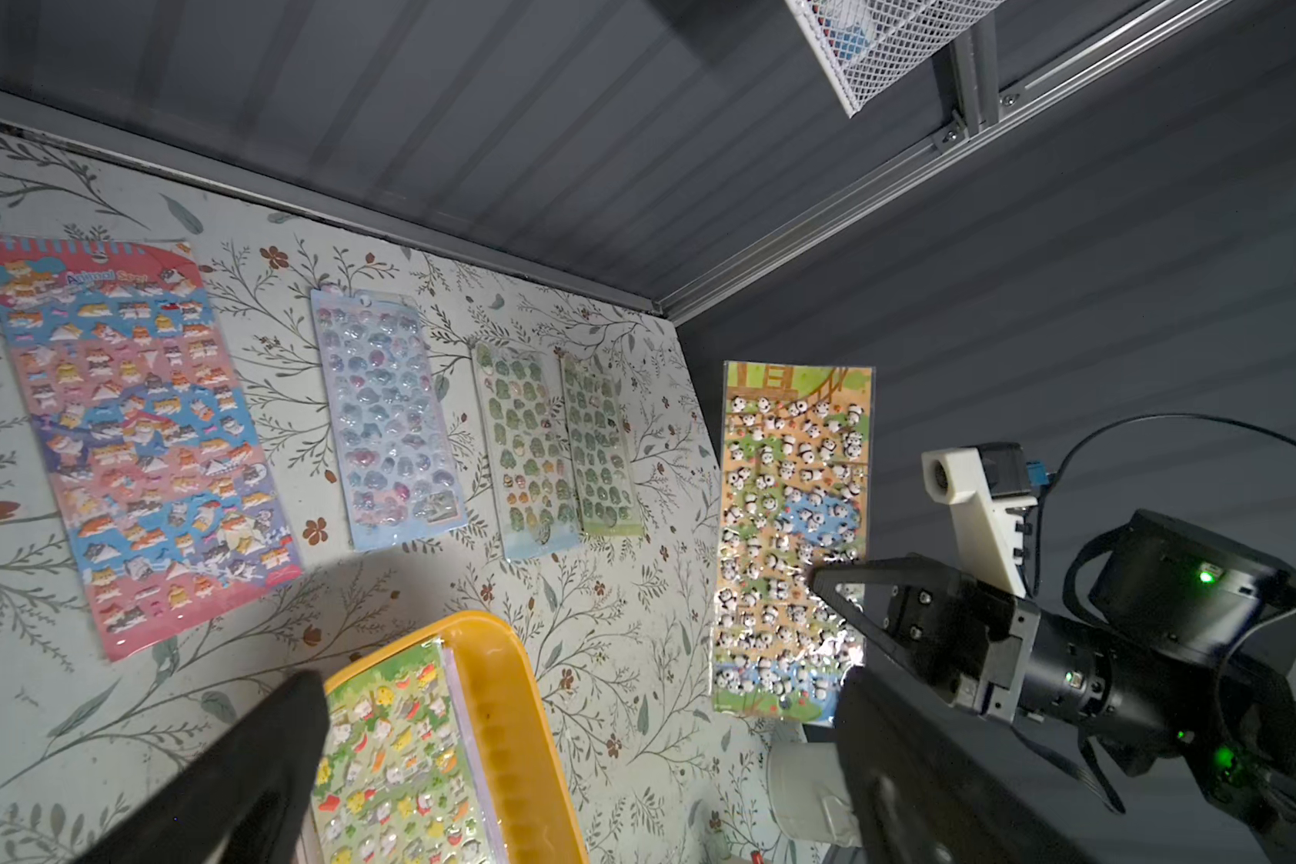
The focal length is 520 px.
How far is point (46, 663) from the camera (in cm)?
23.7
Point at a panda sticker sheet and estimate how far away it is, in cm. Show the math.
Position in the image: (796, 419)
Edges: (720, 540), (865, 546)
Apparent span = √((865 - 720)² + (546 - 540)²) = 145 px
Actual span ≈ 9.0 cm
Distance = focal length · actual span / apparent span = 520 · 9.0 / 145 = 32.3 cm
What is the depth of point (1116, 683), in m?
0.284
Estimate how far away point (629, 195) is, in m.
0.589
